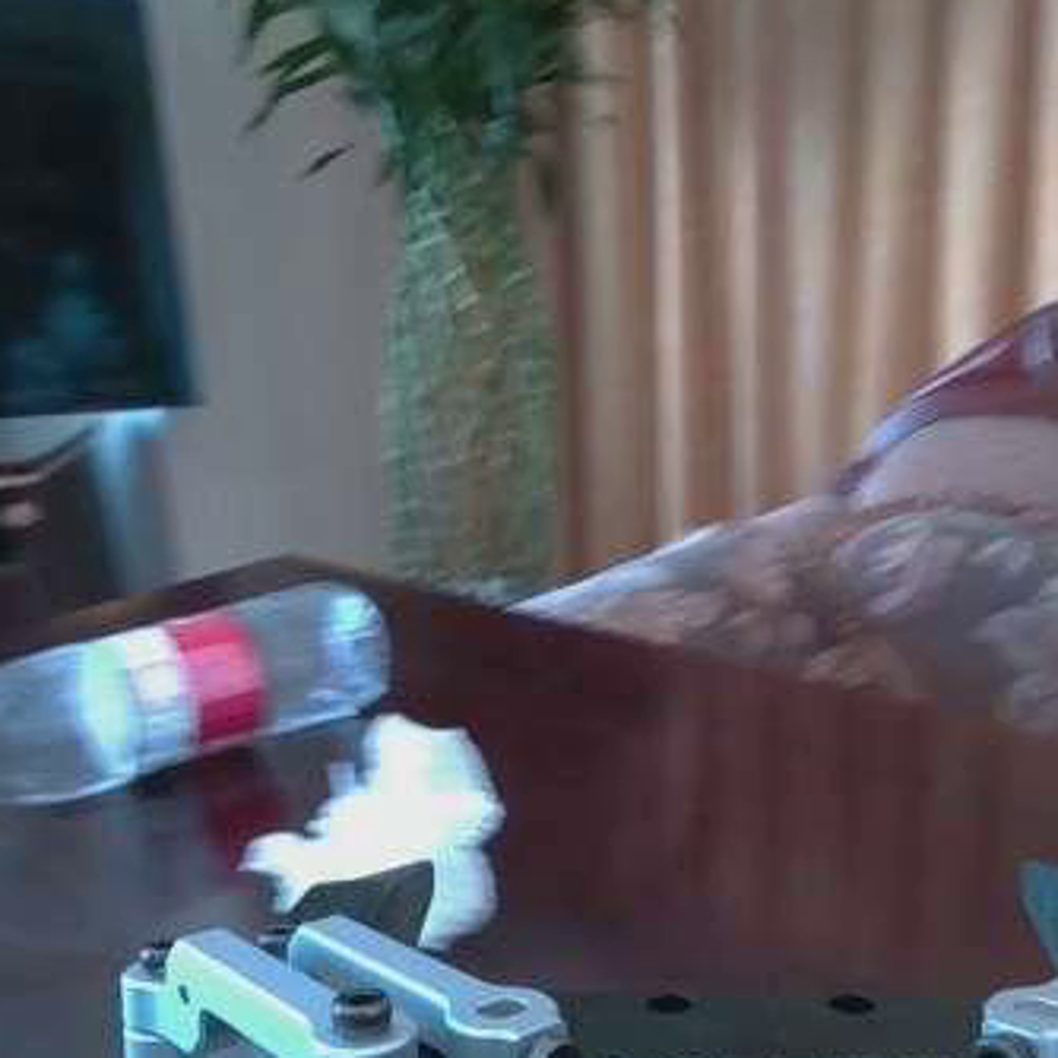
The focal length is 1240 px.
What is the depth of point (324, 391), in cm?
291.7
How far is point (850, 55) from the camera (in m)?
2.305
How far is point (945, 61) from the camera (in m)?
2.211
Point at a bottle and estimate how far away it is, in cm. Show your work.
Position in the image: (68, 720)
Edge pixels: (98, 640), (134, 778)
Size in pixels = sqrt((134 - 98)^2 + (778 - 640)^2) = 143 px
Physical size ≈ 5.8 cm
Depth = focal length * physical size / size in pixels = 1240 * 5.8 / 143 = 50.3 cm
